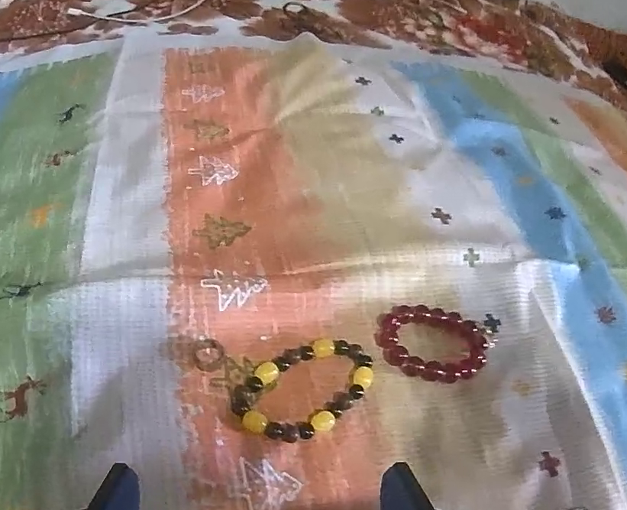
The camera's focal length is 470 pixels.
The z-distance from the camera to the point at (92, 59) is 516 mm.
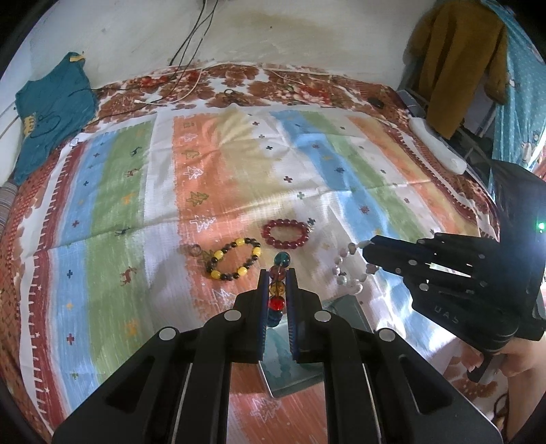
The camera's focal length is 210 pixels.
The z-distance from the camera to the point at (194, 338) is 66 mm.
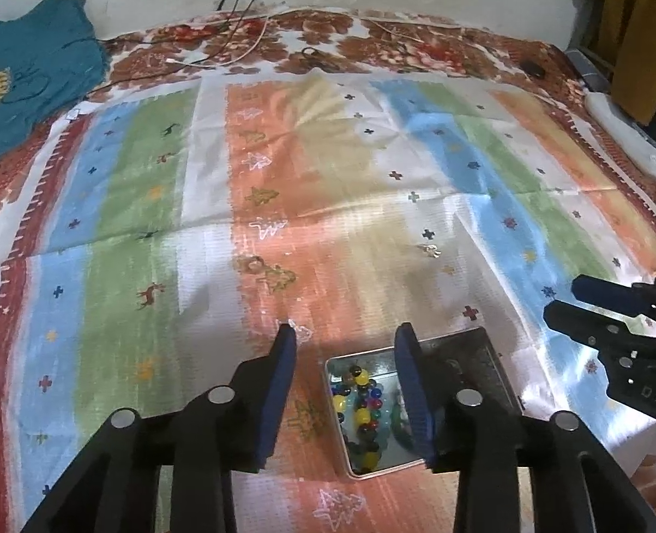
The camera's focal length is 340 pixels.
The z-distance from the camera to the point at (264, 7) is 754 mm.
